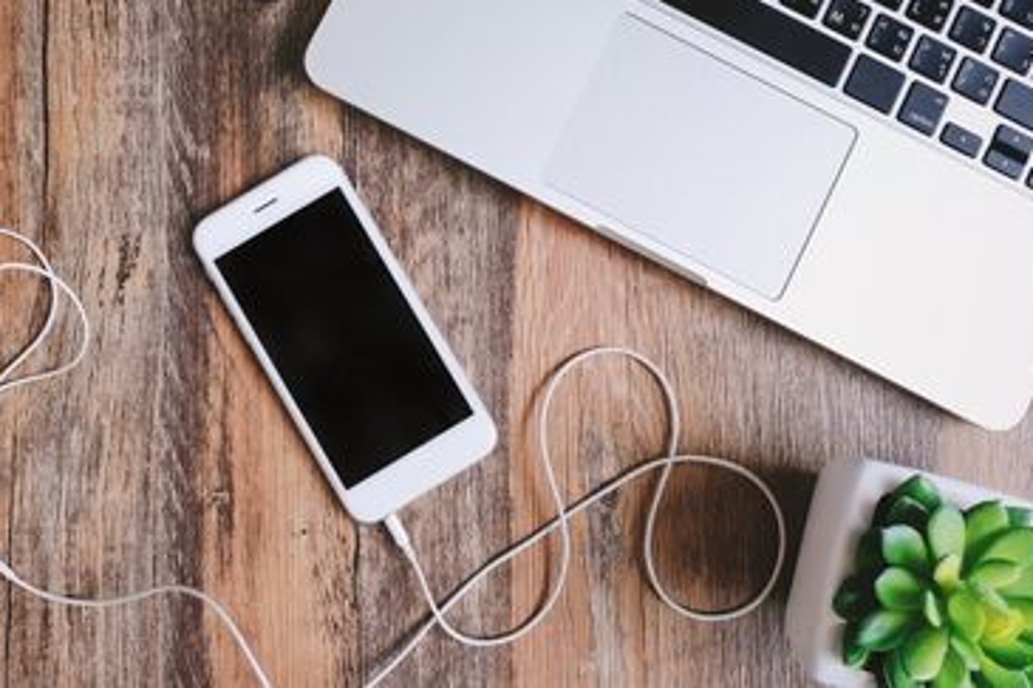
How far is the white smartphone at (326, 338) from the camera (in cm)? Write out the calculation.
Opposite edges: (254, 185), (435, 488)
Actual span parallel to the image plane ≈ 20.0 cm
Span in pixels = √((435 − 254)² + (488 − 185)²) = 353 px
Focal length ≈ 1510 px
Distance from the camera = focal length × actual span ÷ span in pixels = 1510 × 20.0 ÷ 353 = 85.6 cm
